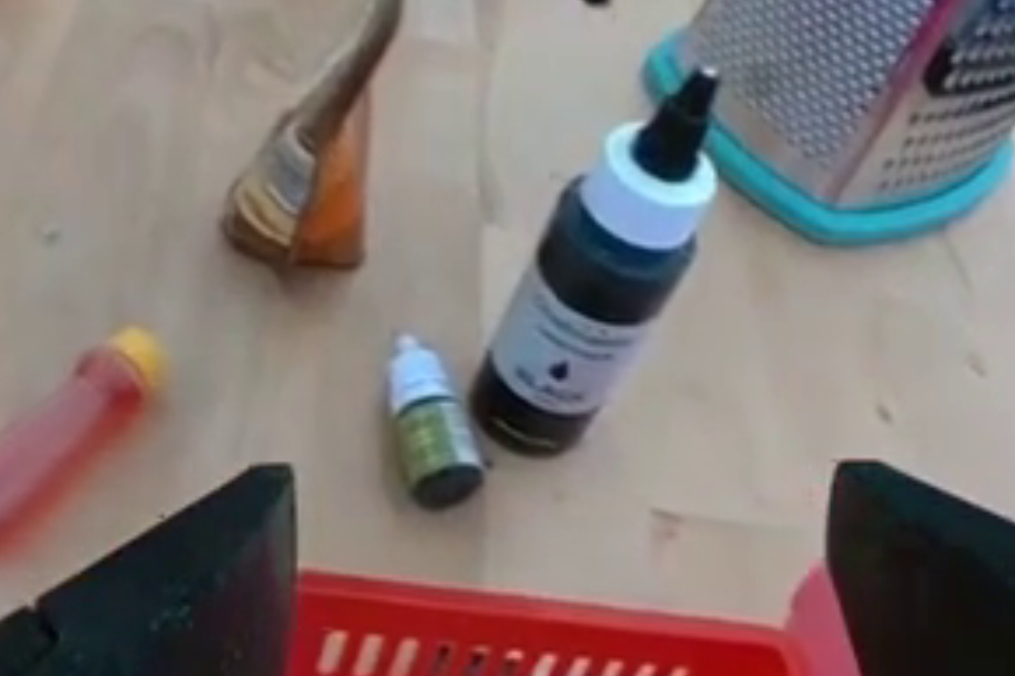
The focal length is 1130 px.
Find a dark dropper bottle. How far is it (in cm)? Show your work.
Pixel: (610, 260)
Edge pixels: (547, 230), (669, 291)
Span in pixels = √((669 − 547)² + (291 − 230)²) = 136 px
Actual span ≈ 3.2 cm
Depth = focal length × actual span ÷ span in pixels = 1130 × 3.2 ÷ 136 = 26.6 cm
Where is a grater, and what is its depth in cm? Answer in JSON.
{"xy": [883, 50], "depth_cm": 37.0}
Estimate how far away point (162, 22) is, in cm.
39.1
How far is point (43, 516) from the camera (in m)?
0.262
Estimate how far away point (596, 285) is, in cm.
26.4
